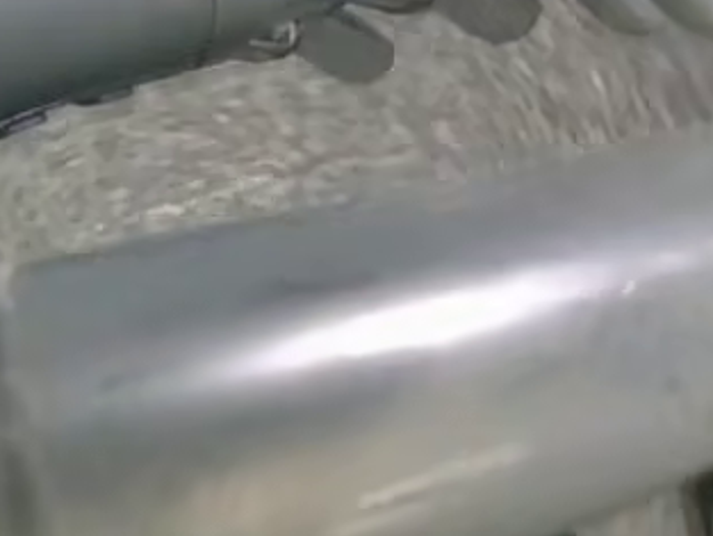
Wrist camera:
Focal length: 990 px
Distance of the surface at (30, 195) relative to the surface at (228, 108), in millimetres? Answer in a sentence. It comes to 236 mm.
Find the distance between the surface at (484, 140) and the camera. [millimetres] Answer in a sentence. Its depth is about 628 mm.
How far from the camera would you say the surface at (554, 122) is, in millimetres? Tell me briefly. Looks like 598 mm.
